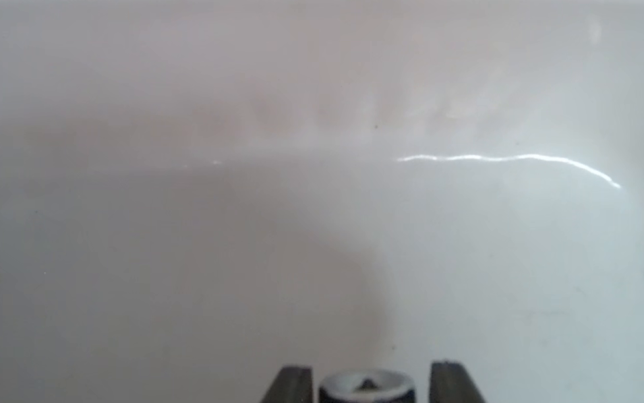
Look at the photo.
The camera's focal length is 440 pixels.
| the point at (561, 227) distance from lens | 4.9 inches |
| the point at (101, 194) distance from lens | 5.1 inches |
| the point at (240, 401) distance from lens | 4.9 inches |
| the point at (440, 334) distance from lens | 4.9 inches |
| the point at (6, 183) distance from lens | 5.1 inches |
